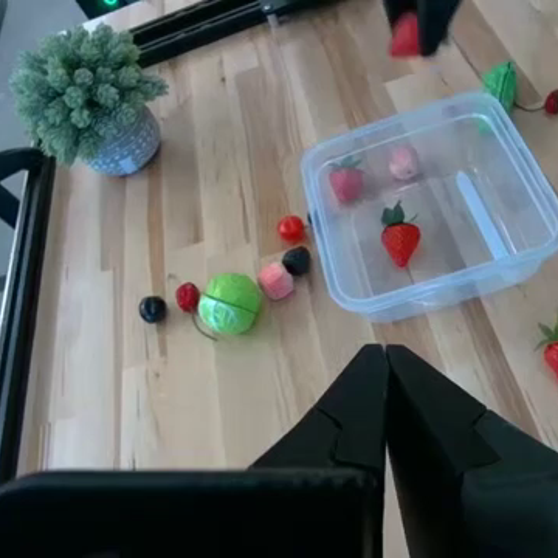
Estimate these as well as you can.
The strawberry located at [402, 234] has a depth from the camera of 41 centimetres.
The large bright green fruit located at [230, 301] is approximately 4 centimetres in width.
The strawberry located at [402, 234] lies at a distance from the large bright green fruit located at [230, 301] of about 15 centimetres.
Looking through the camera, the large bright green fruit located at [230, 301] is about 40 centimetres away.
